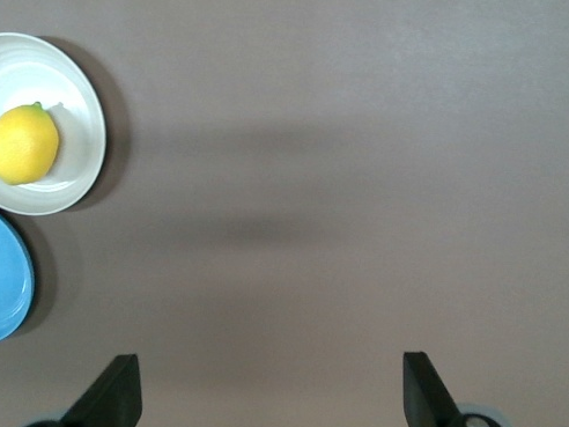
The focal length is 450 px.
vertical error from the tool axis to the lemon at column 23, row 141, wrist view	up by 81 mm
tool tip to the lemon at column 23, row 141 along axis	301 mm
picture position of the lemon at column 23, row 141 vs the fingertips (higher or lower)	higher
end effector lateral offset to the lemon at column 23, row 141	left by 269 mm
